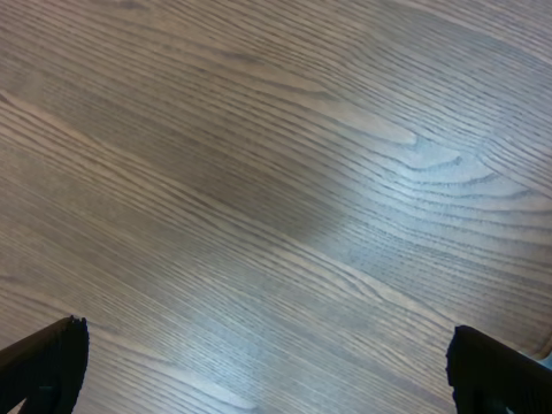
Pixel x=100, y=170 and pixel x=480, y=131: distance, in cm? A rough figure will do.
33 centimetres
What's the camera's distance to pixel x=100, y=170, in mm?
337 millimetres
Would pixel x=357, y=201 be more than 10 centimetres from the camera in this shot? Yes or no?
yes
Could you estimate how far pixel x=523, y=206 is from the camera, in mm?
308 millimetres
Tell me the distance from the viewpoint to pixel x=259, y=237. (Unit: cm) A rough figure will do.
33 centimetres
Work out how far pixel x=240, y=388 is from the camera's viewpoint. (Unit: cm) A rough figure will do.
35 centimetres
